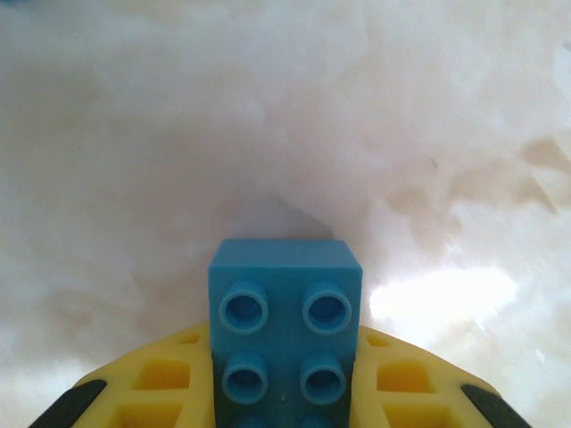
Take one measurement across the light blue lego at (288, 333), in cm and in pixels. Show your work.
True size ≈ 3.0 cm
Edge pixels: (210, 333), (357, 333)
Size in the image = 357 - 210 = 147 px
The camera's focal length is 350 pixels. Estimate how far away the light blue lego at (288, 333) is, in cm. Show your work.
Distance = focal length × true size / size in the image = 350 × 3.0 / 147 = 7.1 cm
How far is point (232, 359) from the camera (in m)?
0.071
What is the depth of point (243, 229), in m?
0.091
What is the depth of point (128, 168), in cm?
8.6
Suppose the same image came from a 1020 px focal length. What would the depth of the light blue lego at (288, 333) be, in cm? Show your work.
Distance = focal length × true size / size in the image = 1020 × 3.0 / 147 = 20.8 cm
